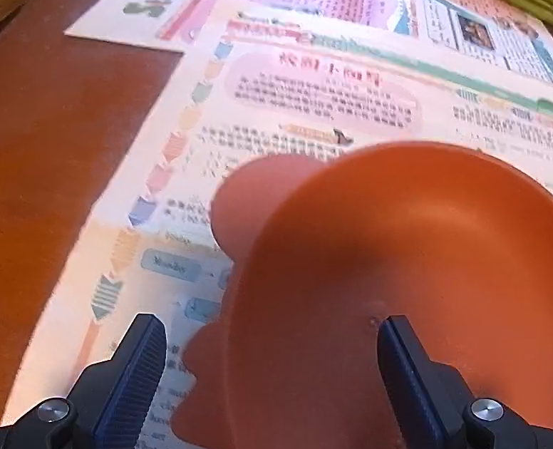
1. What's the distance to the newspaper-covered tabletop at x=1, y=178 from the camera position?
Around 0.179 metres
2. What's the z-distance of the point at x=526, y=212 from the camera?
Around 0.141 metres
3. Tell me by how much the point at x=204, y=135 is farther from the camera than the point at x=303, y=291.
Around 0.069 metres
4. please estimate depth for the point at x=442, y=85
Around 0.248 metres
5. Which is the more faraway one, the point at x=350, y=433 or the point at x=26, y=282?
The point at x=26, y=282
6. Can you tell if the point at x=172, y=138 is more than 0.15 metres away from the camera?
Yes
